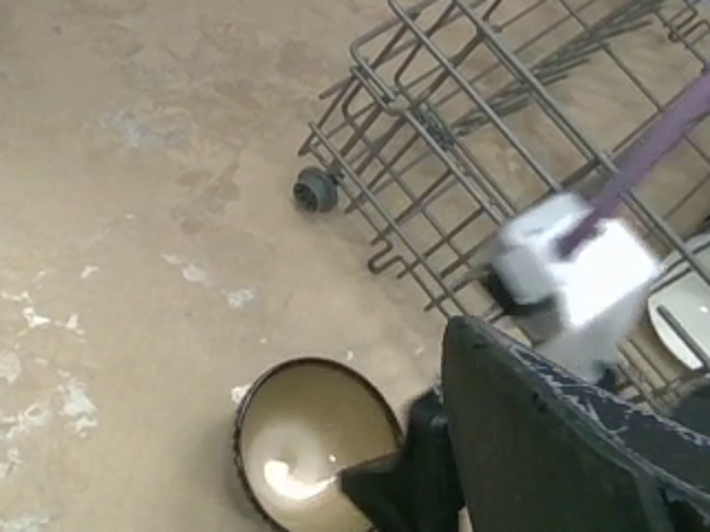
Q1. How far to the side of the end effector does the brown bowl at (312, 420) lie? Roughly is fine.
A1. 58 millimetres right.

Q2. After a 400 millimetres push forward along its pointing axis, is the end effector still shy of the brown bowl at (312, 420)? (Y/N)
A2. N.

